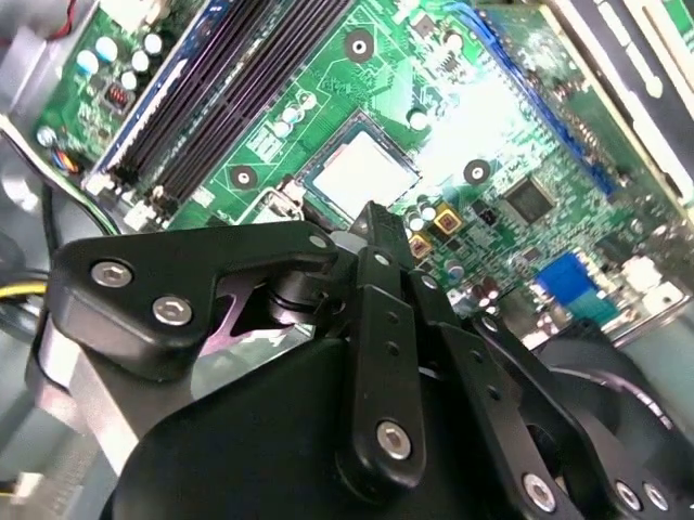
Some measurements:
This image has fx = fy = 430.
How far from the camera would you say the surface at (x=149, y=34) is? Round it.
Answer:
15cm.
What distance separates the surface at (x=36, y=483) from the camera? Round it.
Answer:
19cm.
Judge whether the cpu at (x=361, y=173) lies more than 13cm away from the camera. (Y/N)
Answer:
Y.
